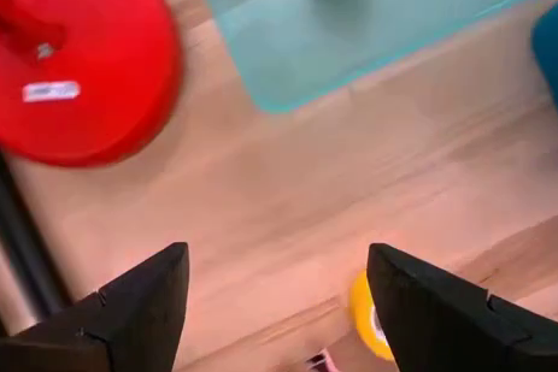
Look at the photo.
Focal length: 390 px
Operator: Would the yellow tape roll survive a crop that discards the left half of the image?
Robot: yes
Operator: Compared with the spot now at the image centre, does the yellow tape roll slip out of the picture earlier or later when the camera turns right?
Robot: later
